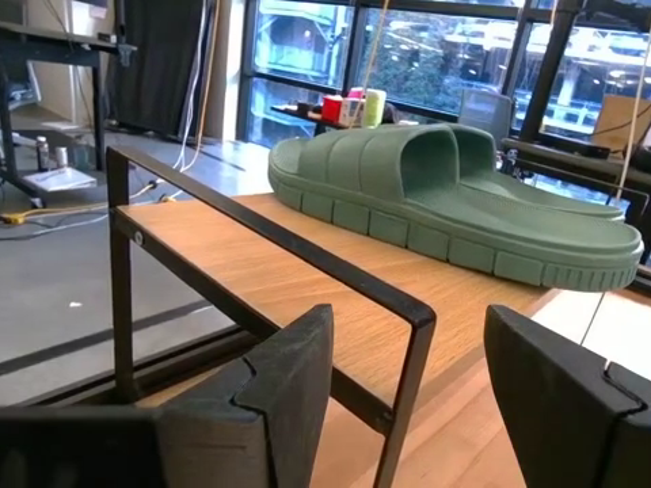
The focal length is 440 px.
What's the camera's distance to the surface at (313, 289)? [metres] 0.19m.
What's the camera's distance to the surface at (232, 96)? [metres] 4.87m.
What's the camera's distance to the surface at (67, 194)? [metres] 2.85m.
